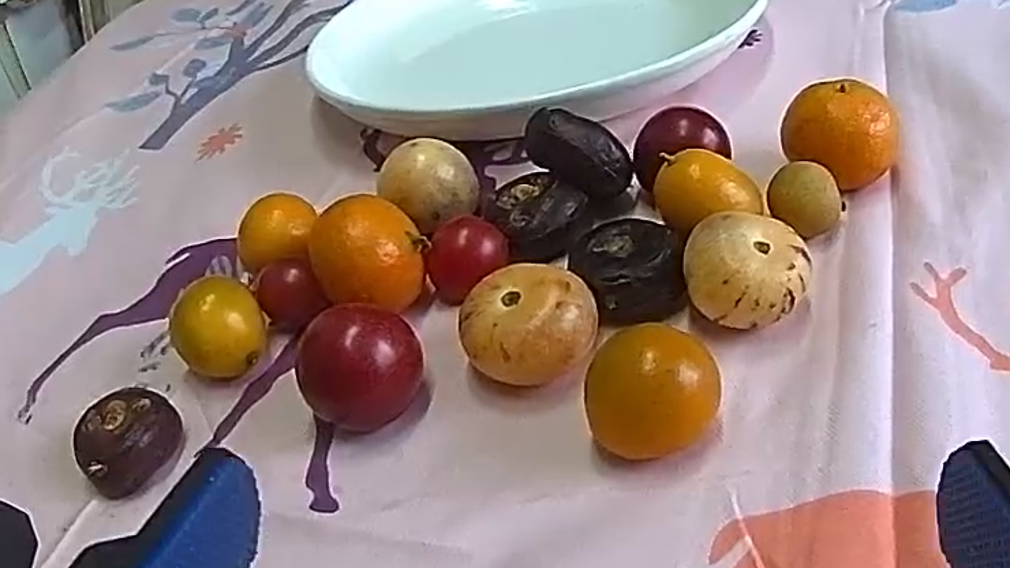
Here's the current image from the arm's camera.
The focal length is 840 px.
In the photo, the pale round fruit near (744, 261) appears, relative to the dark brown fruit near (563, 144), more to the right.
The dark brown fruit near (563, 144) is the target; the vertical direction the white plate near (599, 21) needs to travel in the image is down.
the depth move for the dark brown fruit near (563, 144) to reach the white plate near (599, 21), relative to the camera, is farther
Along the camera's depth axis, the pale round fruit near (744, 261) relative to the white plate near (599, 21) is closer.
